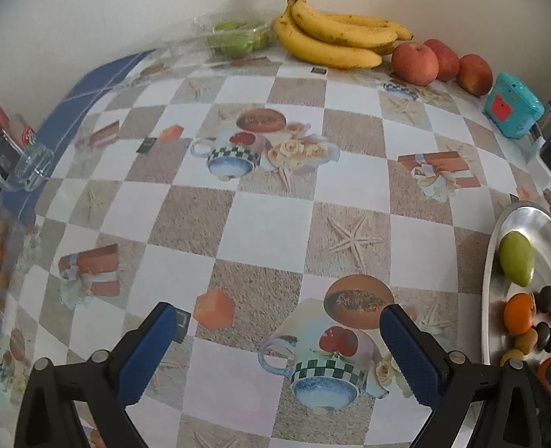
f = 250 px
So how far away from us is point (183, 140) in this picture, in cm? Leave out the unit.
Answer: 23.9
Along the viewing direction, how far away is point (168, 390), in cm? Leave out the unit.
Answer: 13.4
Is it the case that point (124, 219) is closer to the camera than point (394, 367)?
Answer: no
